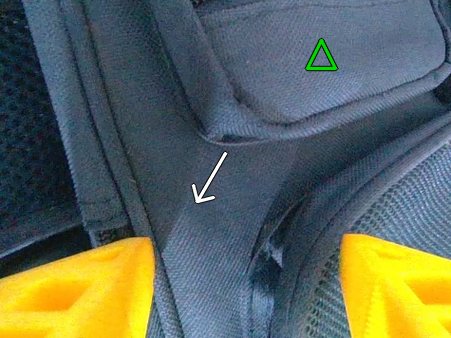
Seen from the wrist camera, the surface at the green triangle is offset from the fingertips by 0.02 m to the right.
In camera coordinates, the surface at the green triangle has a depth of 0.10 m.
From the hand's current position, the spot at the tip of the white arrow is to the left.
